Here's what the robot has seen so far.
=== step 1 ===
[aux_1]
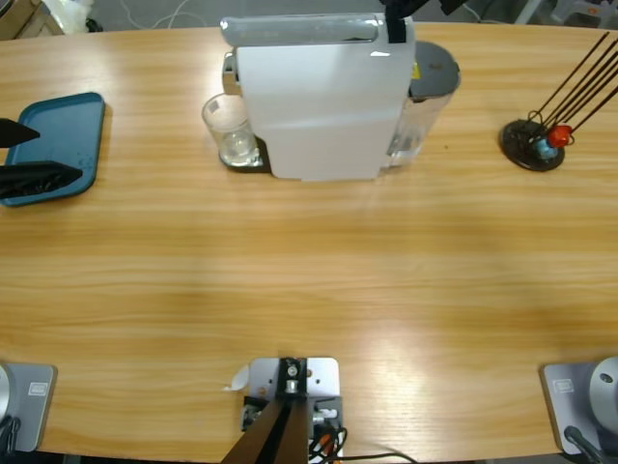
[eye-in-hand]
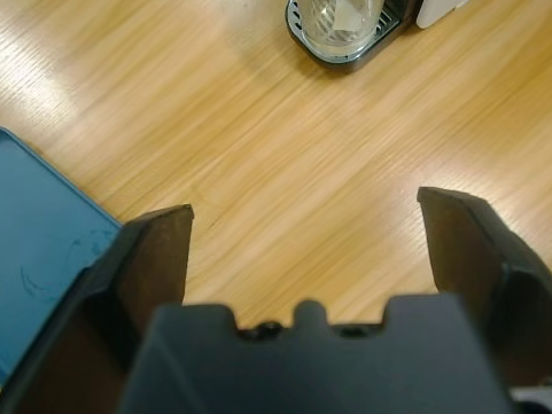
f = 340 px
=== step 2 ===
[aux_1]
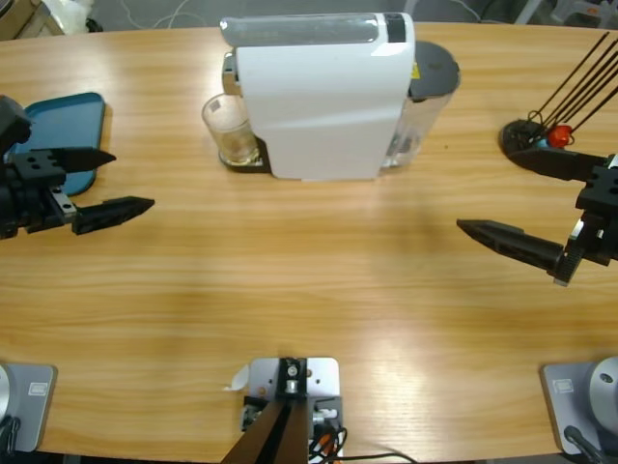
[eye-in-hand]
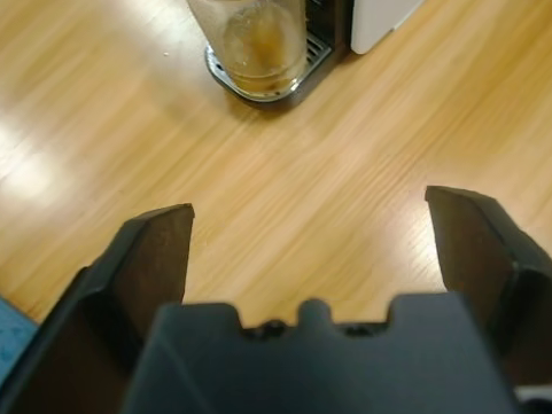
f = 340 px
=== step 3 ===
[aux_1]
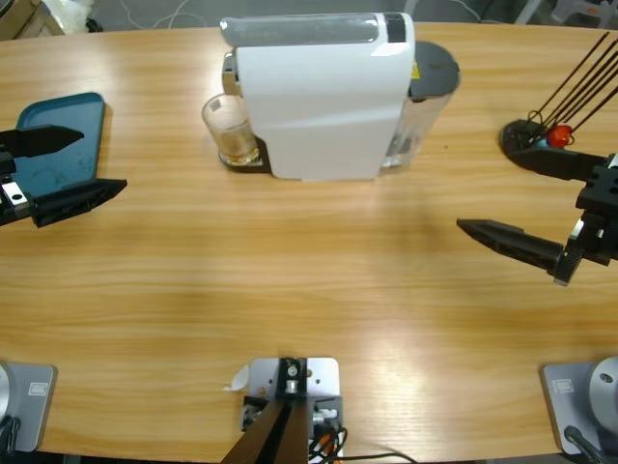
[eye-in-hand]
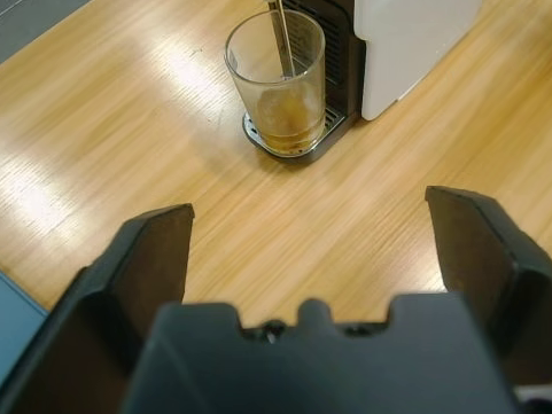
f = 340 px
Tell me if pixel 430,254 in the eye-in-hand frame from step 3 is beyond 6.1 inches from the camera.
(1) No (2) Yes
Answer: 2
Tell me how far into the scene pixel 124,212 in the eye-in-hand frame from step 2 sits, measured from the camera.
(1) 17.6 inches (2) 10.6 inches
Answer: 2
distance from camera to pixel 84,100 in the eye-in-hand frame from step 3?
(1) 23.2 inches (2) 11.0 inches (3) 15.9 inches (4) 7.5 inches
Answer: 3
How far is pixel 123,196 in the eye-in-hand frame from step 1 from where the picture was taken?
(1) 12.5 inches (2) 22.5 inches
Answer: 1
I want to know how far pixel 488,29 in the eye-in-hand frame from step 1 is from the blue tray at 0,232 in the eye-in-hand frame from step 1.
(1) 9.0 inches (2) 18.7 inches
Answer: 2
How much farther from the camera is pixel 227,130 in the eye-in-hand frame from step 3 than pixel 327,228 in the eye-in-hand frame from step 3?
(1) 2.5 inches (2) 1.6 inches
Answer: 1
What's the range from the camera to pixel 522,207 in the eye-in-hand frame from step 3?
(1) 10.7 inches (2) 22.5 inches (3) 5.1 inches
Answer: 1
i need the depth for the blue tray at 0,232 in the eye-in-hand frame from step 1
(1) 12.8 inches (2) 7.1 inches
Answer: 1
